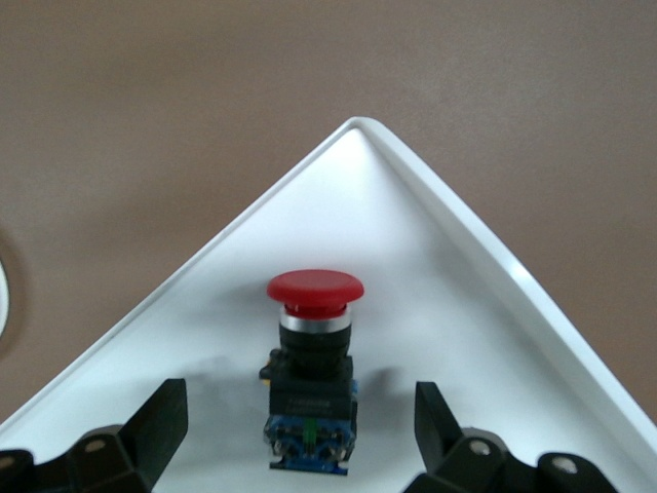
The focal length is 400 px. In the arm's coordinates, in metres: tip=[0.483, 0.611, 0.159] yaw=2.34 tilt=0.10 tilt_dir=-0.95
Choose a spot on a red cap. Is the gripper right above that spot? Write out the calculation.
Red cap: pixel (313, 293)
Going straight down, the gripper lands at: (304, 392)
Error right in the picture ≈ 0.005 m
Error up in the picture ≈ 0.043 m
Picture right, in the arm's axes = (cos(yaw), sin(yaw)) = (cos(2.34), sin(2.34)) = (-0.696, 0.718)
Picture up, in the arm's axes = (-sin(yaw), cos(yaw)) = (-0.718, -0.696)
Move = error right × picture right + error up × picture up = 0.005 × (-0.696, 0.718) + 0.043 × (-0.718, -0.696) = (-0.034, -0.026) m
Goal = tip + move = (0.483, 0.611) + (-0.034, -0.026) = (0.449, 0.585) m
Length of the move = √((-0.034)² + (-0.026)²) = 0.043 m
Lined up (within 0.02 m)? 0.043 ≥ 0.02, so no
